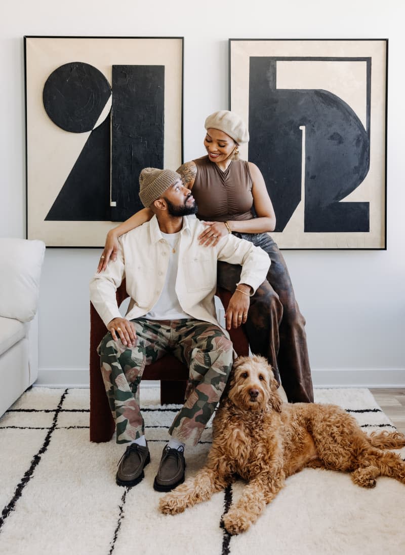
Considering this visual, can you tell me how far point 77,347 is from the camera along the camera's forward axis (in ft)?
10.2

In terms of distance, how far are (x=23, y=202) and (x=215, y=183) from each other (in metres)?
1.28

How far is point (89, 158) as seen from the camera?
2.94 metres

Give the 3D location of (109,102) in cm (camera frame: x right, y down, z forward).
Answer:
(-54, -102, 291)

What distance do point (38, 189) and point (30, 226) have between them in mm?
228

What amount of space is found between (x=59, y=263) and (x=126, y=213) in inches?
20.3

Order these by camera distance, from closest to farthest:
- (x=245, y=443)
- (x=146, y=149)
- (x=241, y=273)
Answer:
(x=245, y=443), (x=241, y=273), (x=146, y=149)

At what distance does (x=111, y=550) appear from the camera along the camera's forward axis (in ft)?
4.95

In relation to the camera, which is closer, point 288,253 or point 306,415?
point 306,415

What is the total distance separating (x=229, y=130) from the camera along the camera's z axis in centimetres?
233

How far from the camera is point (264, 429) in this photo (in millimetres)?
1851

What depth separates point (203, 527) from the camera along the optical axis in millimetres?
1614

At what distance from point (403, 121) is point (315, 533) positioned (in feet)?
7.78

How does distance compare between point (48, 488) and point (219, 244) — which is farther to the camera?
point (219, 244)

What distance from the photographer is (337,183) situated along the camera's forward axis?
2963 mm

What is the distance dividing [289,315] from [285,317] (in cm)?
2

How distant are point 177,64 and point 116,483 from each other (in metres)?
2.24

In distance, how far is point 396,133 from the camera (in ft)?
9.77

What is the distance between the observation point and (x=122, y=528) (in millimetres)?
1616

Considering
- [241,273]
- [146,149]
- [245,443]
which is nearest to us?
[245,443]

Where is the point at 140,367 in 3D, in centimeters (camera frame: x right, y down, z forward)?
(-25, 36, 202)

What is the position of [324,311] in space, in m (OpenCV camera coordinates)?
(0.75, 0.21, 3.09)

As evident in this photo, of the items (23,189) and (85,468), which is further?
(23,189)
